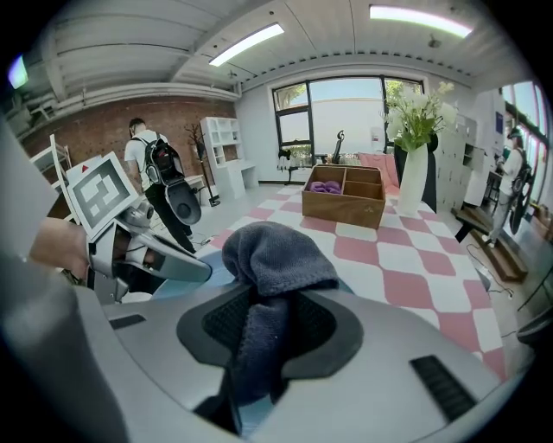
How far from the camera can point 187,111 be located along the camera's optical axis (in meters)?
2.01

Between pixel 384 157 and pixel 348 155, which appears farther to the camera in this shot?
pixel 348 155

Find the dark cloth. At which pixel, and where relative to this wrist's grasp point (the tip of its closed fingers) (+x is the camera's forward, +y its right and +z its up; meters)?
(275, 253), offset (-0.010, 0.007, 0.026)

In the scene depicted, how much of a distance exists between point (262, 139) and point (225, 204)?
1.96 meters

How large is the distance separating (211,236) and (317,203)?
1803mm

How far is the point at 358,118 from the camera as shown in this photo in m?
2.08

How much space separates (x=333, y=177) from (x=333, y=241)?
20.0 centimetres

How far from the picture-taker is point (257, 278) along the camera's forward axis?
90 millimetres

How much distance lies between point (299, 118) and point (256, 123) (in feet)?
3.67

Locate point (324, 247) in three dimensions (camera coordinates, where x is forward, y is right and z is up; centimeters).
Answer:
(23.8, 9.5, -5.5)

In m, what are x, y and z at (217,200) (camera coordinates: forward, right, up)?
(2.961, -1.366, 0.428)

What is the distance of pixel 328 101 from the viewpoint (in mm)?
2189

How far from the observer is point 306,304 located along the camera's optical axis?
0.255 feet

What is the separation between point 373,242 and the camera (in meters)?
0.22

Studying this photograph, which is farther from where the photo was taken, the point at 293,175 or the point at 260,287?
the point at 293,175

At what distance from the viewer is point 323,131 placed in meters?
2.57

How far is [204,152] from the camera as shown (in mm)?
2587

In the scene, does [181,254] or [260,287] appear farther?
[181,254]
